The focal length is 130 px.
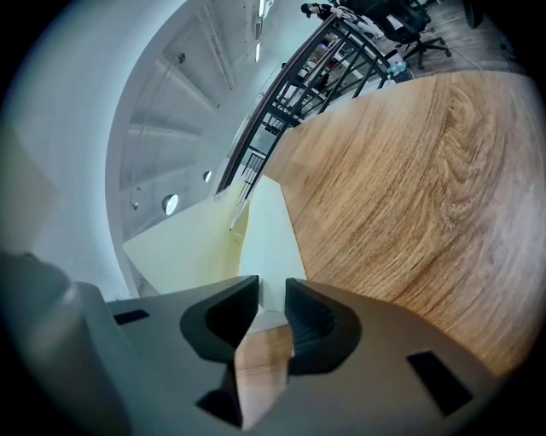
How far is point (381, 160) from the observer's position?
10.2cm

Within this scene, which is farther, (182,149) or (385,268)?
(182,149)

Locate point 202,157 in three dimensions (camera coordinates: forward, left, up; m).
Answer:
(5.471, 3.399, 2.770)

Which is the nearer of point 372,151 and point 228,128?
point 372,151

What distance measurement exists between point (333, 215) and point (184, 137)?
19.431 feet

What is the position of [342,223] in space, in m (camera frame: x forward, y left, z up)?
(0.123, -0.071, -0.009)

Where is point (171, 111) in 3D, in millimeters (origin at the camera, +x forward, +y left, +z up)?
(2558, 2959, 3029)

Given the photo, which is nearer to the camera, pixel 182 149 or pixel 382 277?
pixel 382 277

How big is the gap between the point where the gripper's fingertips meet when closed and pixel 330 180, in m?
0.15

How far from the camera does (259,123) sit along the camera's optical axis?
0.80 m

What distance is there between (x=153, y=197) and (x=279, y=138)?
4.95 meters

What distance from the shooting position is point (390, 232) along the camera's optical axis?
76 mm

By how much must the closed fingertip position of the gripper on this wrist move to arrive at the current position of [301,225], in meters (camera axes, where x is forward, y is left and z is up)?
(0.080, -0.049, 0.038)

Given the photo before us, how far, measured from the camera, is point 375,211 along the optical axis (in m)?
0.09

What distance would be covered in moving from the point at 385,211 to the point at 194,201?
7439mm

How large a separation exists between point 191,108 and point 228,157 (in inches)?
115.59

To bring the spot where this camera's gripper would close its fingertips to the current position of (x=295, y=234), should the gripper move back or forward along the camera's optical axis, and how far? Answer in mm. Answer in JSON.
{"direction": "forward", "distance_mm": 79}

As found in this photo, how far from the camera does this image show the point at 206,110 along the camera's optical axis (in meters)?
4.12

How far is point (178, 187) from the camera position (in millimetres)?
5082

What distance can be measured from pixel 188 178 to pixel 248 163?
314.1cm

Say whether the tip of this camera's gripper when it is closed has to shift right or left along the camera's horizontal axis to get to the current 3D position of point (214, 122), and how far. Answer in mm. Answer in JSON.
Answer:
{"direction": "left", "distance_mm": 2710}

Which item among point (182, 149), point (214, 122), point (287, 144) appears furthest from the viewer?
point (214, 122)

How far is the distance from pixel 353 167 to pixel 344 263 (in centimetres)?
11.2

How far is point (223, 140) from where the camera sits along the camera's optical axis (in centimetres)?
553.3

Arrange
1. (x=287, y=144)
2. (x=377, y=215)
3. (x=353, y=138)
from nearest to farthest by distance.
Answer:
(x=377, y=215) < (x=353, y=138) < (x=287, y=144)

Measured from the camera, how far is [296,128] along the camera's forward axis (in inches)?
19.52

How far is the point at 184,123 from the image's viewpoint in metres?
3.47
